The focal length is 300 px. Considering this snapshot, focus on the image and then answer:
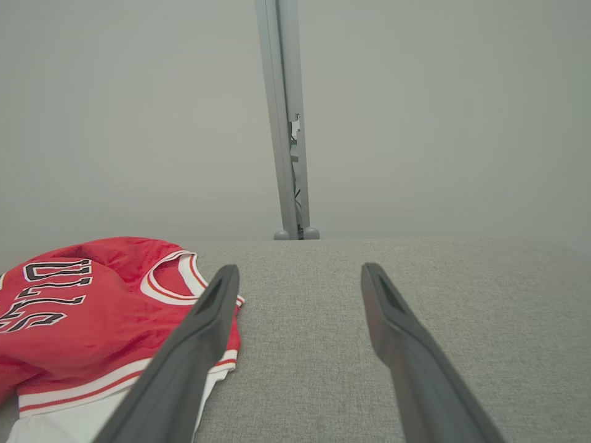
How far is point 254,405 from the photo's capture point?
7.91 inches

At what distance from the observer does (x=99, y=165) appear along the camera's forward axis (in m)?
0.728

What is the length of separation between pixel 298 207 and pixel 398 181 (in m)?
0.239

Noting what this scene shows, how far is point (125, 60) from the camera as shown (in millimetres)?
629

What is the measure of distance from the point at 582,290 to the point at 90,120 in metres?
0.892

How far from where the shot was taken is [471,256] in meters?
0.369

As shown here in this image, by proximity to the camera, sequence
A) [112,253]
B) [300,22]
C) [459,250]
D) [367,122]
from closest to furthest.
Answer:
[112,253]
[459,250]
[300,22]
[367,122]

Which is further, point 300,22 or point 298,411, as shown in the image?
point 300,22

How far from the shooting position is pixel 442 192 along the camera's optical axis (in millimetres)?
693

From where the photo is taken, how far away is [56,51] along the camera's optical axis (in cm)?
63.0

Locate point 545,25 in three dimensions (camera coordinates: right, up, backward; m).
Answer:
(0.444, 0.349, -0.546)

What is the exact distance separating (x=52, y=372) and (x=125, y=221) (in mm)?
642

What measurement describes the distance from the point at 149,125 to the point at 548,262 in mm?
746

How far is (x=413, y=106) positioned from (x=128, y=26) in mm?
574

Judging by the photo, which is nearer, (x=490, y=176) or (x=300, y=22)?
(x=300, y=22)

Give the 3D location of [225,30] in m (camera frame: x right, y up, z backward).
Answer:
(-0.133, 0.358, -0.595)

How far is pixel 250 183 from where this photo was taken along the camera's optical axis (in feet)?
2.357

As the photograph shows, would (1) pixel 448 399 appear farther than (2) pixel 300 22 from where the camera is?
No

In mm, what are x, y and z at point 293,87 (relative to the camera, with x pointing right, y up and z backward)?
(-5, 268, -635)

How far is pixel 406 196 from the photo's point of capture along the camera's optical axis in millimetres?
707

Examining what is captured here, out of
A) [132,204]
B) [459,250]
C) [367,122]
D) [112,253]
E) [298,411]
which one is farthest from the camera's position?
[132,204]

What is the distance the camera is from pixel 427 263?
35.9 centimetres

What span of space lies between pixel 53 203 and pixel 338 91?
0.759m
